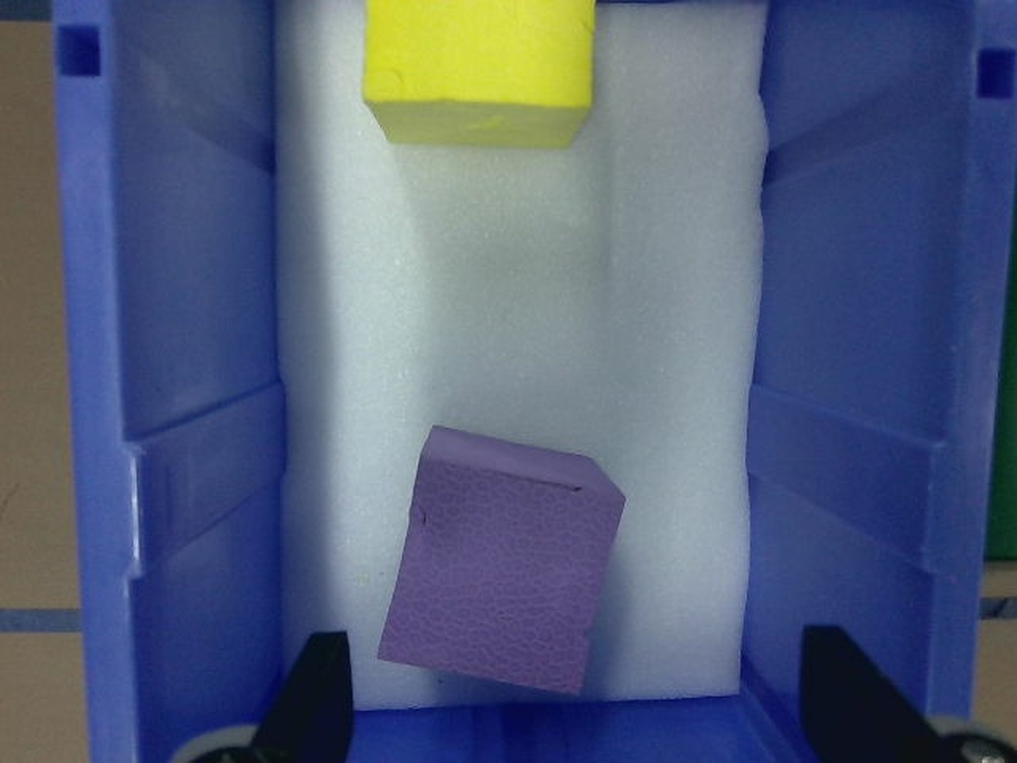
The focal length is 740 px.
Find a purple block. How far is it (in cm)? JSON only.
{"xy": [506, 561], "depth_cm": 21.3}
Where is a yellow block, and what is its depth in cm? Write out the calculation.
Location: (474, 62)
Endpoints: (363, 74), (593, 74)
Size in the image = 593 - 363 = 230 px
Real size ≈ 6.2 cm
Distance from the camera = focal length * real size / size in the image = 740 * 6.2 / 230 = 19.9 cm
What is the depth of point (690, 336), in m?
0.265
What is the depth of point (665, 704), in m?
0.283
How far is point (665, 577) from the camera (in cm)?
27.3
